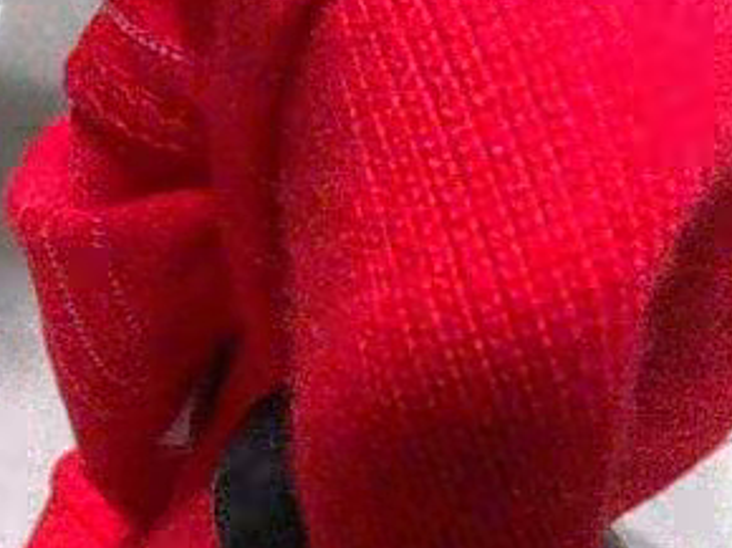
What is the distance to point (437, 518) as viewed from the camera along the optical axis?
5.3 cm

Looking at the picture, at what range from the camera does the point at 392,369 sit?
0.053 m

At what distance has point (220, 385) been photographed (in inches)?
4.55

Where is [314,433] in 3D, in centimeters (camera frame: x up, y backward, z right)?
(-0.9, -5.7, -0.3)

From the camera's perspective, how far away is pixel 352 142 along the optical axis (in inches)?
2.23

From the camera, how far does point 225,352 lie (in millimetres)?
112

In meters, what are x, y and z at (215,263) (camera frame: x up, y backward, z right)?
(0.001, -0.102, -0.015)

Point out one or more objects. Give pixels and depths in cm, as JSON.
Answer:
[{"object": "knit fabric", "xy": [513, 268], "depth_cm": 5.1}]

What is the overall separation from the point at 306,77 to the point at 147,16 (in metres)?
0.038

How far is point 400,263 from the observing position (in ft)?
0.176

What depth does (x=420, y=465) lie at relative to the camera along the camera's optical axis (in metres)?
0.053

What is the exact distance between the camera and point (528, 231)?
5.2 cm

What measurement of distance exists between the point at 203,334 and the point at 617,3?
0.066 m
